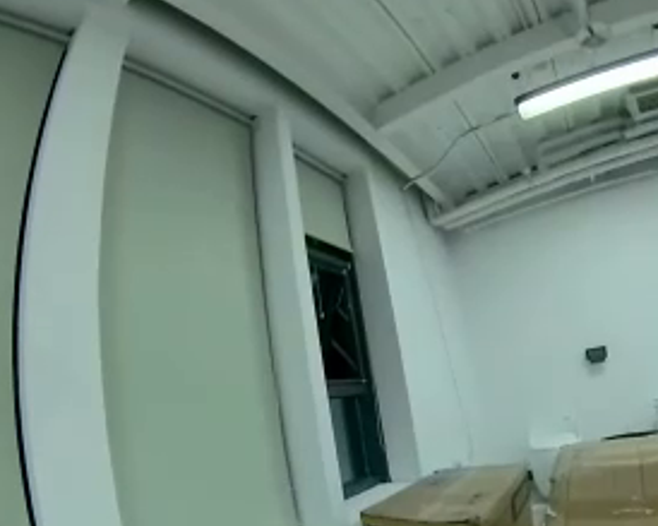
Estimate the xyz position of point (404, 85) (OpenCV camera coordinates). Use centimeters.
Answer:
(45.0, -113.2, 227.5)

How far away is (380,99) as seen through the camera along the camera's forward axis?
236.8cm

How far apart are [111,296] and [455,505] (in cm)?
134.4

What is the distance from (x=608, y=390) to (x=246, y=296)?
2669mm

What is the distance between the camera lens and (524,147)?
109.51 inches

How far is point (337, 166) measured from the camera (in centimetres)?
250.9

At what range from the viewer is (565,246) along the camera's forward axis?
2.712 m

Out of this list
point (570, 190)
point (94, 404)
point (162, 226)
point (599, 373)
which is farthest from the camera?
point (570, 190)

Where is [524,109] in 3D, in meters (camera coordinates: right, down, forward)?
(1.111, -0.961, 2.009)

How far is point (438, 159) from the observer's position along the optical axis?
2.880 m

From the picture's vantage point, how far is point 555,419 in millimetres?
2315

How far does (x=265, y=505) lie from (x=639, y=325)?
2.854 m

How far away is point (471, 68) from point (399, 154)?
0.756m

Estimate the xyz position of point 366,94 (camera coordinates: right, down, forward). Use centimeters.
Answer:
(22.0, -107.4, 233.0)

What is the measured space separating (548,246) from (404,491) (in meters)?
2.451

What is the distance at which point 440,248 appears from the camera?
3.111m

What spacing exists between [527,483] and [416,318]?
1242 millimetres

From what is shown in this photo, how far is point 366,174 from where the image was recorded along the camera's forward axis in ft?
8.134

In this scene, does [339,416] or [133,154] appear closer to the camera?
[133,154]

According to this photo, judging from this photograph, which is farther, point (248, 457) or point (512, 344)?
point (512, 344)

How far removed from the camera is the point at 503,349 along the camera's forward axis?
278.7 cm

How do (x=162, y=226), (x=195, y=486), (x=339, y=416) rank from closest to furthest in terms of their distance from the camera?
(x=195, y=486)
(x=162, y=226)
(x=339, y=416)

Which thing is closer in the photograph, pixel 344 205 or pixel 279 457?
pixel 279 457
